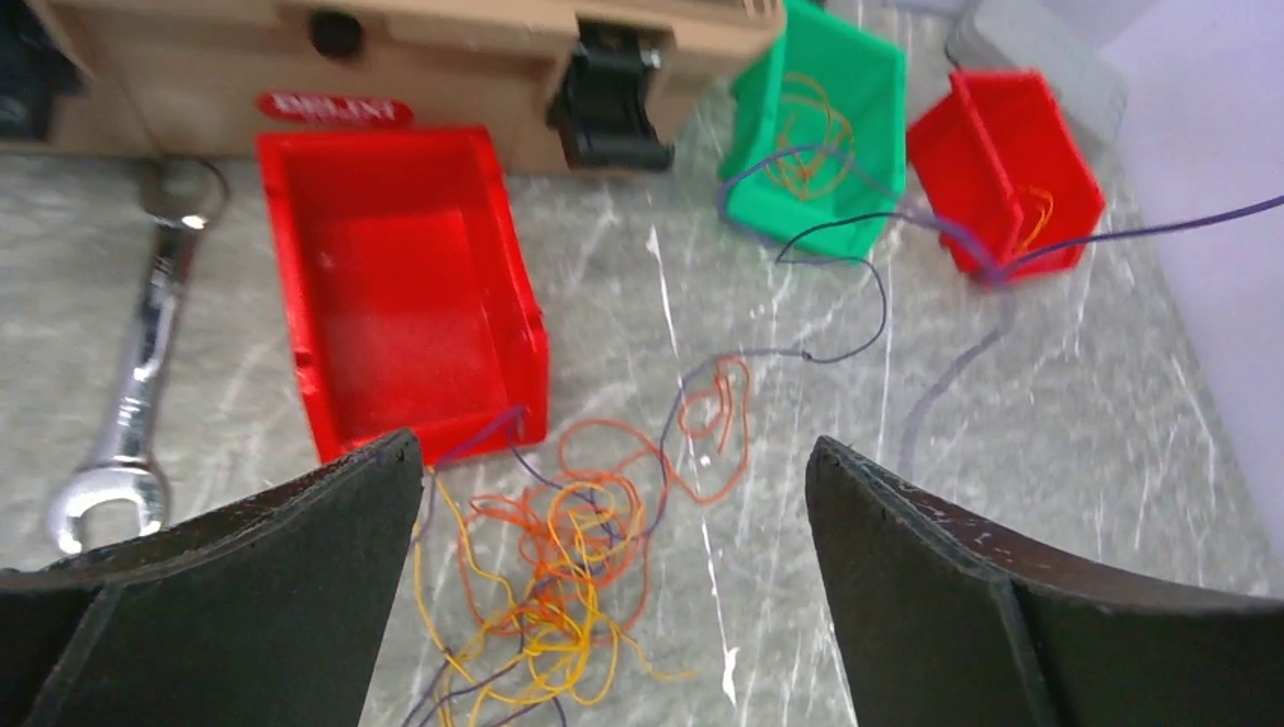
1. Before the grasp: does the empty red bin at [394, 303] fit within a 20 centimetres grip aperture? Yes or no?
yes
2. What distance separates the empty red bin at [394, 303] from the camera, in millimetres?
404 millimetres or so.
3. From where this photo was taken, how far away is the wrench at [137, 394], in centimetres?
34.2 centimetres or so.
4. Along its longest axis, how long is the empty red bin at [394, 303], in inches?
It's about 7.2 inches long.
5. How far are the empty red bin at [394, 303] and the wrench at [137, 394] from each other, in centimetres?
roughly 14.0 centimetres
